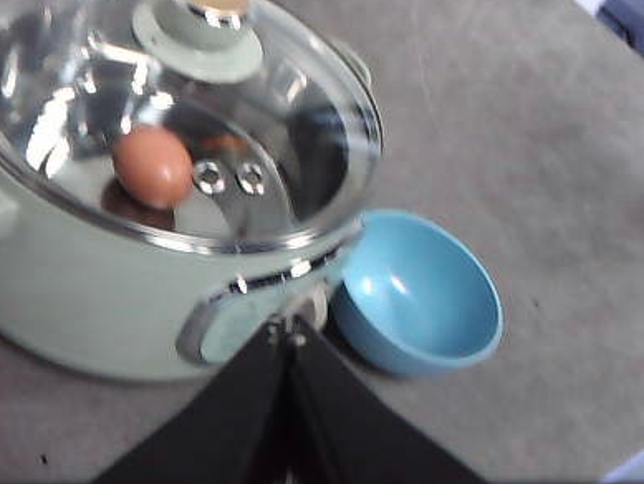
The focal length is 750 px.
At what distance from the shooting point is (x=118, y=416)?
41.6 cm

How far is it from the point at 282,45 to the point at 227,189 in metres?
0.10

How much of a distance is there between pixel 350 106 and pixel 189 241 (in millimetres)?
177

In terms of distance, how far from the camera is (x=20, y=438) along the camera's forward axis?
389 millimetres

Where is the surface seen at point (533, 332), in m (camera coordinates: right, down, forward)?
(0.161, 0.068, 0.591)

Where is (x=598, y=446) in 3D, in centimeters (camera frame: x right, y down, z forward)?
(18.9, 14.0, 54.1)

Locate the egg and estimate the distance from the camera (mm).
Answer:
(153,168), 436 mm

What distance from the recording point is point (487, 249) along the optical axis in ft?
2.08

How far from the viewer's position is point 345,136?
0.46 metres

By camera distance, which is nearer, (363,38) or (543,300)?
(543,300)

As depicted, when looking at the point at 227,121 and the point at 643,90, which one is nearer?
the point at 227,121

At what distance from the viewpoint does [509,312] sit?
59.4cm

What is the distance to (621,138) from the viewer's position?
2.794ft

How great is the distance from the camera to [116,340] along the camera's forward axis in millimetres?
372

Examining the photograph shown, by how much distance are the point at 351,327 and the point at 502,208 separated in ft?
0.88

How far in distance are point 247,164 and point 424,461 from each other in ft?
1.46

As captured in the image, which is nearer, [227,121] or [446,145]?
[227,121]

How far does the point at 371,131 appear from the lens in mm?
456
